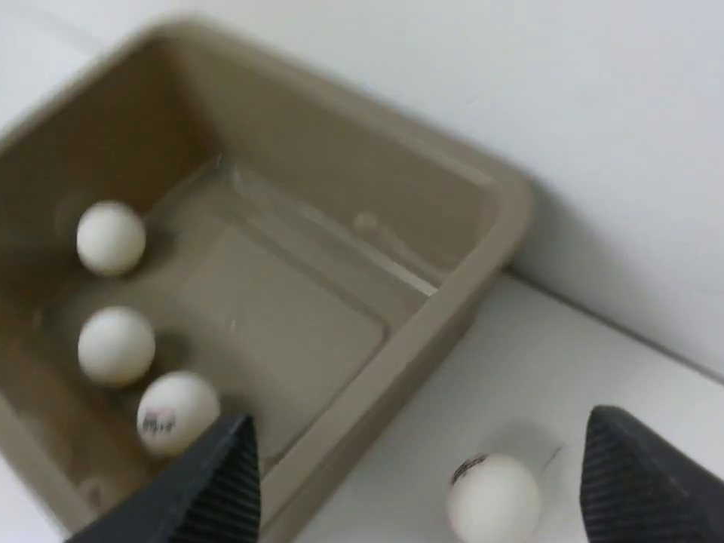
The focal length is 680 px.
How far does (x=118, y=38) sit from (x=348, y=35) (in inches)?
12.26

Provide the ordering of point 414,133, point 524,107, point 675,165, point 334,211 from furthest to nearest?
point 334,211, point 414,133, point 524,107, point 675,165

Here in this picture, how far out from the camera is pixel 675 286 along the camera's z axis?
12.04 inches

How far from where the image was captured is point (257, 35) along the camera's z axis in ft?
1.38

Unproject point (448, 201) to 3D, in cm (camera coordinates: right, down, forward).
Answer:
(4.4, -3.5, 34.4)

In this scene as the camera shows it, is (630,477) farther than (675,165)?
No

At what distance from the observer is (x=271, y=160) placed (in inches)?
18.04

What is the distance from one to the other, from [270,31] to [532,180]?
18.6 cm

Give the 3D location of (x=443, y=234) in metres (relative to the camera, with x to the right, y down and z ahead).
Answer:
(0.044, -0.020, 0.369)

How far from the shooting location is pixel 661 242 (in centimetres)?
29.2

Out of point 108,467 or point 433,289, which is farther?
point 433,289

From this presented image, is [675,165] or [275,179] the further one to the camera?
[275,179]

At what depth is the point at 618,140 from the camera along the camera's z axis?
26.9cm

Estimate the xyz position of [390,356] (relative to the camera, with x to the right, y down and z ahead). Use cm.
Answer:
(1.1, 3.4, 27.3)

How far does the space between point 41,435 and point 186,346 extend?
5.39 inches

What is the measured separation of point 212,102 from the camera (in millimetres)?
463

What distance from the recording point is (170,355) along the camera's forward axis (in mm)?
413

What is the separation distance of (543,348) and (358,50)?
7.26 inches

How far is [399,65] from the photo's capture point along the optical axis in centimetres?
34.2

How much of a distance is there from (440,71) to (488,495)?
0.631ft

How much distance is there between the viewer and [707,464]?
0.30 m

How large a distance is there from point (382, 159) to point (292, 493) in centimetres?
18.3

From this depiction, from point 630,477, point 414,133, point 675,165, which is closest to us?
point 630,477
